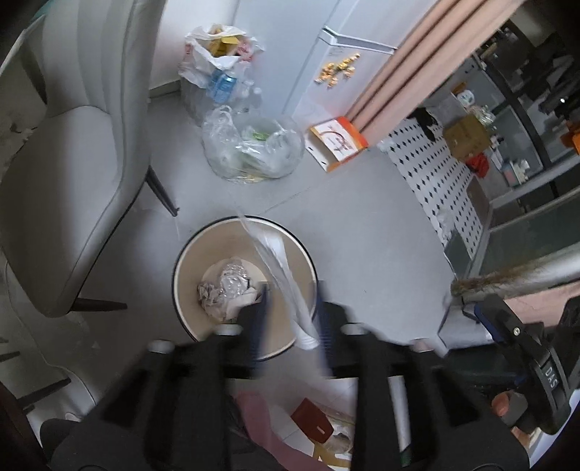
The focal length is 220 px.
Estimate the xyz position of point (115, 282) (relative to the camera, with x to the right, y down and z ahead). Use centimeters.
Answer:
(-59.4, 17.3, 57.6)

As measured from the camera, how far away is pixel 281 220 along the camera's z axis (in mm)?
852

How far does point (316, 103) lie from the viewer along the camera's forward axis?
0.761m

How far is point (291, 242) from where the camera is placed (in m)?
0.387

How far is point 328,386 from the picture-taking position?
0.697m

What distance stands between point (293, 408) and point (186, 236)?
73.5 cm

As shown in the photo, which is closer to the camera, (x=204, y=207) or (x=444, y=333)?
(x=204, y=207)

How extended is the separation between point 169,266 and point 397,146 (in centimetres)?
145.6

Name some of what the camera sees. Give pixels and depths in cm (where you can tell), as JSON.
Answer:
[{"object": "grey chair", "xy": [72, 162]}, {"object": "trash bin", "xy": [188, 253], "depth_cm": 32.6}, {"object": "paper strip", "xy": [281, 275]}, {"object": "orange-and-white box", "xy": [339, 141], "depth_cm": 94.2}]

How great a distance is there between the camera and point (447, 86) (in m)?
1.410

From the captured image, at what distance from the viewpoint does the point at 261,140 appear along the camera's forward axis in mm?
699

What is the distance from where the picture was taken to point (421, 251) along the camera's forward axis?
108.2 centimetres

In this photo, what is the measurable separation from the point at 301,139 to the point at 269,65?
348 mm

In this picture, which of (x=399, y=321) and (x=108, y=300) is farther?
(x=399, y=321)

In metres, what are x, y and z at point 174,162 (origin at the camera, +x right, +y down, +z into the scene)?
(-0.455, -0.278, 0.770)

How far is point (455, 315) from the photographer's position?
100.9cm

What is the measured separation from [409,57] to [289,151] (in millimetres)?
680
